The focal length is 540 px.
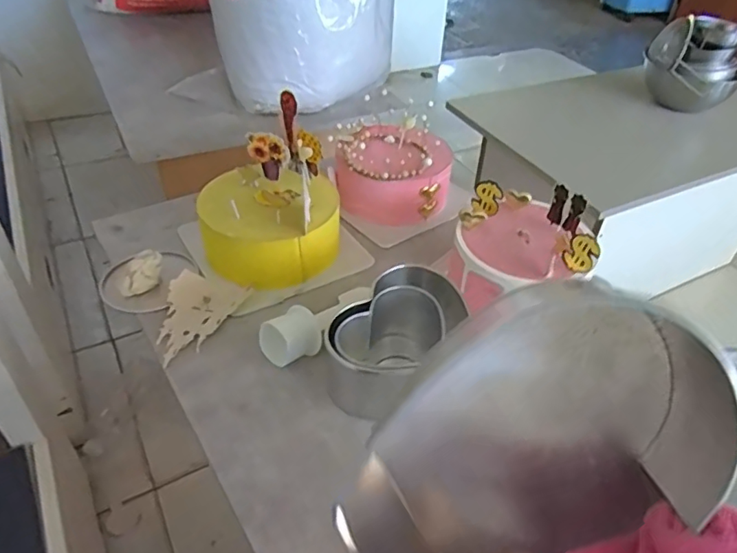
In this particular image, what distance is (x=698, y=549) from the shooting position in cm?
21.6

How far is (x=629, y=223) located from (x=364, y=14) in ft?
2.168

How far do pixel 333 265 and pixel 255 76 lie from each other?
1.706ft

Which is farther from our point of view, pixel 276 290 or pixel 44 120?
pixel 44 120

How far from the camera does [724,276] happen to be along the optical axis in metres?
1.488

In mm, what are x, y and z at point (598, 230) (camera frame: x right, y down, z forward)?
(448, -89, 1024)

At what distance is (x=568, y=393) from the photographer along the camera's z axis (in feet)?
1.034

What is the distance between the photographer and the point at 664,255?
1.235 m

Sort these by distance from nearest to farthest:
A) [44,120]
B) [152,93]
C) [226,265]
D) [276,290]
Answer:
[276,290] → [226,265] → [152,93] → [44,120]

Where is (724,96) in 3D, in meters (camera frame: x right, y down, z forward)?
(0.837, -0.424, 1.215)

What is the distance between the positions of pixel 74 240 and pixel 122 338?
1.349 ft

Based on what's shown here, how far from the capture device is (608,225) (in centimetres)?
103.8

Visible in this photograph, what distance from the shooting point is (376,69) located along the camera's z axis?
1.125 m

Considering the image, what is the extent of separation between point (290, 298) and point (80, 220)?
1.280m

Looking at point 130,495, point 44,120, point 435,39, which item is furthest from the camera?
point 435,39

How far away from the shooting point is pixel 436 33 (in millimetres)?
2707

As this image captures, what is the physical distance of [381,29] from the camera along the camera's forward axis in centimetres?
108.6

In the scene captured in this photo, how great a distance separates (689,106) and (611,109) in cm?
17.6

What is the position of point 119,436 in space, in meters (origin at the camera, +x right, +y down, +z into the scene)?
(-0.465, 0.300, 1.063)

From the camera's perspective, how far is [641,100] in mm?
1302

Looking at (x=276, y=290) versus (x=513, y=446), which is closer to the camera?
(x=513, y=446)

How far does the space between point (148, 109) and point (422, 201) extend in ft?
2.068

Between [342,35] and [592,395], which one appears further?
[342,35]
